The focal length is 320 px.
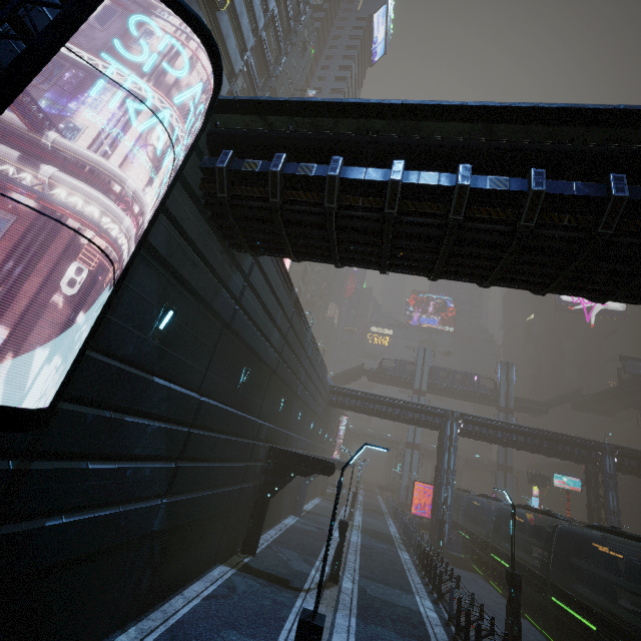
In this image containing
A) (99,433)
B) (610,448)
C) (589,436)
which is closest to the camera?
(99,433)

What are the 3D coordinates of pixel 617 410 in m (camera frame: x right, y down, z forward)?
(49.86, 15.05, 53.81)

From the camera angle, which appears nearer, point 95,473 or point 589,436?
point 95,473

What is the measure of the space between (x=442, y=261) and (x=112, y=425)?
8073mm

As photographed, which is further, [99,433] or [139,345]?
[139,345]

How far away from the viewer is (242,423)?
1307 centimetres

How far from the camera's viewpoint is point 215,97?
6398 millimetres

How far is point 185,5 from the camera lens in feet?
16.9

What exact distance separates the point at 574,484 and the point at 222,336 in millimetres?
43327

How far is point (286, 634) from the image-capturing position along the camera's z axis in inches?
385

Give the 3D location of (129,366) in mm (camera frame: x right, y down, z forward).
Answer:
(-4318, 1031, 7254)

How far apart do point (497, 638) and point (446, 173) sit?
59.6ft

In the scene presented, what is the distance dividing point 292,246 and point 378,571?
18849 mm

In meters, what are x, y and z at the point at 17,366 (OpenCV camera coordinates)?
(-4.38, 0.66, 4.63)

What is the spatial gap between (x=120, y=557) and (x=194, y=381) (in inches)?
174

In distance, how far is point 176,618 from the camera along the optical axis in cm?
918

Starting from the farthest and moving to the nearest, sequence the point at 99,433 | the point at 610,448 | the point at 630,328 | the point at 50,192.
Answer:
the point at 630,328
the point at 610,448
the point at 99,433
the point at 50,192

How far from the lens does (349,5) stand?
6212 cm

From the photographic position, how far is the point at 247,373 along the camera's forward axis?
12883 mm

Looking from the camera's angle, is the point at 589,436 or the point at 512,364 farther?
the point at 589,436

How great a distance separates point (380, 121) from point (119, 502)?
1025 centimetres

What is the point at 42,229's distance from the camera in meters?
4.95

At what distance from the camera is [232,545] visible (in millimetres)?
14883
